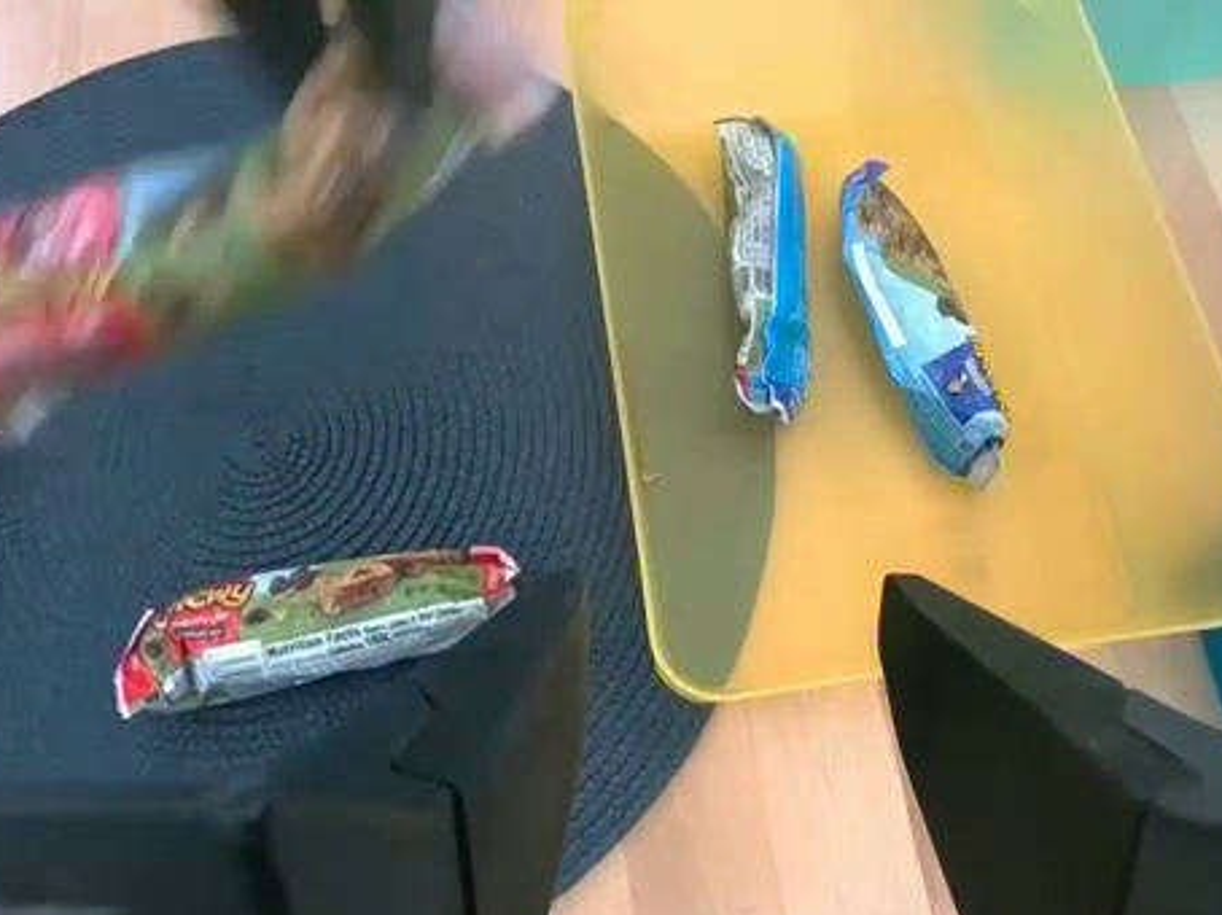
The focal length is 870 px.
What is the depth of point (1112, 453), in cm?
31.3
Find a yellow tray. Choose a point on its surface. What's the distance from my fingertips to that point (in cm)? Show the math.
Where the fingertips would meet: pixel (738, 630), depth ≈ 10.9 cm
Yellow tray: pixel (1118, 542), depth ≈ 30.8 cm
Ahead = object depth - fingertip depth = 30.8 - 10.9 = 19.9 cm
Right of the fingertips ≈ 15.6 cm
Down from the fingertips ≈ 0.3 cm
Distance = √(ahead² + right² + down²) = √(19.9² + 15.6² + 0.3²) = 25.3 cm
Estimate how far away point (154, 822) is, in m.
0.033
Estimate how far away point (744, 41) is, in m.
0.357
